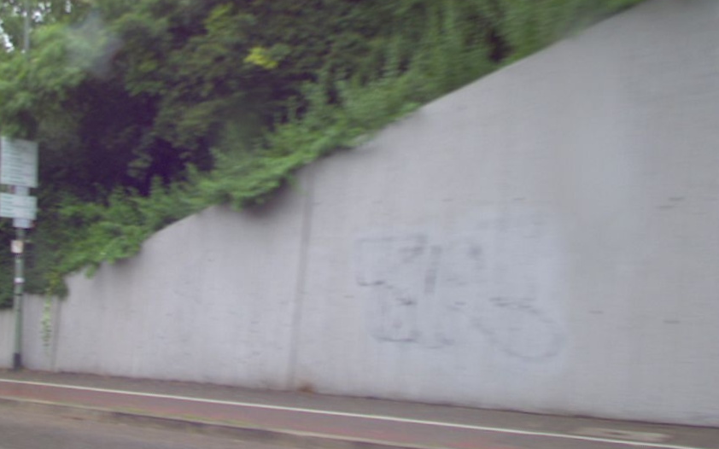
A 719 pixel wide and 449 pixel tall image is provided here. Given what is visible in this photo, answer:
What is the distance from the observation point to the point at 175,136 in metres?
13.9

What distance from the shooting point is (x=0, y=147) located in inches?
596

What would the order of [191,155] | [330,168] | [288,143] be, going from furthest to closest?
[191,155] → [288,143] → [330,168]

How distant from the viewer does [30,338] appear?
14291mm

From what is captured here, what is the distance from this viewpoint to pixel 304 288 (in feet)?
37.8

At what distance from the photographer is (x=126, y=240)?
13.8m

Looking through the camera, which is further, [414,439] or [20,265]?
[20,265]

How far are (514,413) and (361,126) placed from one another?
14.3 feet

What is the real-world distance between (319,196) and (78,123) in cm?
823

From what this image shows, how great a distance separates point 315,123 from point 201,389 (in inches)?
181

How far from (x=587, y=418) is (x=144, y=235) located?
7.29 meters

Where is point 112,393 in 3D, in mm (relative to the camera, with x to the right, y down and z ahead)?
(-3527, 2357, 11819)

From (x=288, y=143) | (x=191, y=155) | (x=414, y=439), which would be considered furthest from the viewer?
(x=191, y=155)

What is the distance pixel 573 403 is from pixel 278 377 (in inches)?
150

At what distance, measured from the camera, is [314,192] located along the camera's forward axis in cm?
1167

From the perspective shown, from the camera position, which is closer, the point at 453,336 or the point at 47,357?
the point at 453,336

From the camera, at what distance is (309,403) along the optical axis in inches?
431

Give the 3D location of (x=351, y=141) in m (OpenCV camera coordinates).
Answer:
(-0.14, -1.07, 11.67)

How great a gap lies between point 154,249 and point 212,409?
3.74 metres

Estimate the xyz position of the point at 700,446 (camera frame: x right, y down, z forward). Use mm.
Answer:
(2960, 1936, 8318)

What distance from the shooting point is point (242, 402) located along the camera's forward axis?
11.0 meters

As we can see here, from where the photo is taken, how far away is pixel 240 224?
12.3 metres
